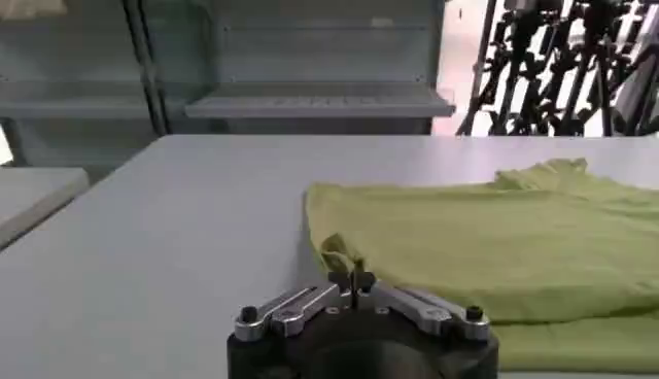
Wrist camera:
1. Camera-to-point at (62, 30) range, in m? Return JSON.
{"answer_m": 1.342}
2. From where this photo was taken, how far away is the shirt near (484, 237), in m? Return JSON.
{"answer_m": 0.358}
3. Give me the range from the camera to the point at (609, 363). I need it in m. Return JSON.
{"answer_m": 0.234}
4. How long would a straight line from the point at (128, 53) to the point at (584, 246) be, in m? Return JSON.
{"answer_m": 1.627}
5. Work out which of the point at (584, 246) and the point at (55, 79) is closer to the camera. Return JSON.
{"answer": "point at (584, 246)"}
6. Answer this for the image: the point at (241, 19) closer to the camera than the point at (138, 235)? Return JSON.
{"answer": false}
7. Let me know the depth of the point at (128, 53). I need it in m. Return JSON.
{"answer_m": 1.378}
